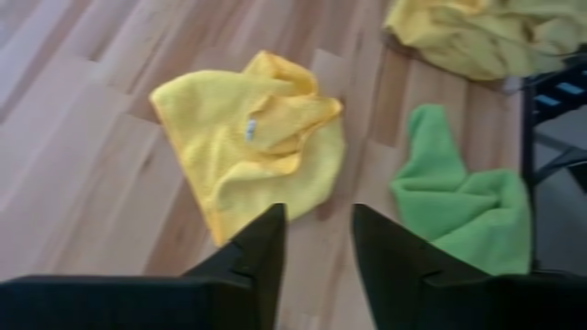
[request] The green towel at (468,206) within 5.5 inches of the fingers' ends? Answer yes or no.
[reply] no
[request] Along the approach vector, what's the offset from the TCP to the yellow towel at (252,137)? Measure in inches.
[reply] Roughly 8.0 inches ahead of the tips.
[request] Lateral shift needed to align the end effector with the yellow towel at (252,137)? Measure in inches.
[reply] My estimate is 2.2 inches to the left.
